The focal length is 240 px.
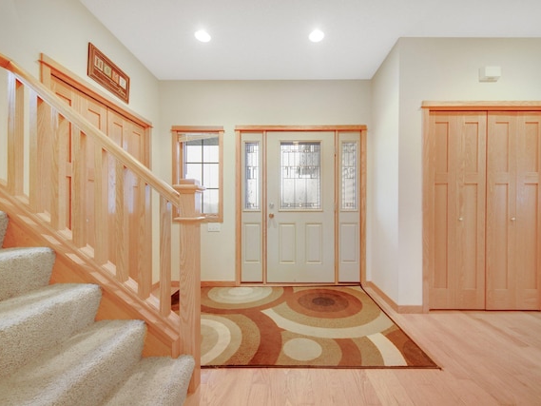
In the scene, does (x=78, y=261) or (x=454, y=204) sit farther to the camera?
(x=454, y=204)

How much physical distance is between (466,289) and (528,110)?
1.91m

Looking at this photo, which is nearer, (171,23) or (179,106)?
(171,23)

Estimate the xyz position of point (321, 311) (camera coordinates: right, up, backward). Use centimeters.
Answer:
(54, -111, -239)

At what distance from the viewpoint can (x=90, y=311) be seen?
1.31 m

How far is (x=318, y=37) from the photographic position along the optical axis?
2.32m

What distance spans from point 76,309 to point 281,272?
2316mm

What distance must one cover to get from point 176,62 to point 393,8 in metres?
2.33

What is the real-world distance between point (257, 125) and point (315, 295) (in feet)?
7.55

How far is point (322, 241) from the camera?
318 cm

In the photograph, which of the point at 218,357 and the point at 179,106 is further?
the point at 179,106

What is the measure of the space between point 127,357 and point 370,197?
2.88 m

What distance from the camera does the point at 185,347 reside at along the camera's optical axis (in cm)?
139

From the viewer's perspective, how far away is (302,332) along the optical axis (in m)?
2.02

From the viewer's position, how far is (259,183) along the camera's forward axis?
324cm

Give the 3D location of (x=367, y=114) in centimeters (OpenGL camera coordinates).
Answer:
(131, 118, -309)

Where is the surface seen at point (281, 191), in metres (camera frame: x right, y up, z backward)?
(0.17, 0.16, -3.24)

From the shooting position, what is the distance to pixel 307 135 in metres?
3.18

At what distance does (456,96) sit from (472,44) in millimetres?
549

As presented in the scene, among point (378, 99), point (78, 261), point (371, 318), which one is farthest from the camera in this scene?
point (378, 99)

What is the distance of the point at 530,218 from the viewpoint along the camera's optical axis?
2246mm

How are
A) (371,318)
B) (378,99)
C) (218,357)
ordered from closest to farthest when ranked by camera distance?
(218,357) < (371,318) < (378,99)

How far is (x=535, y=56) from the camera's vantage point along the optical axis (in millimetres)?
2226
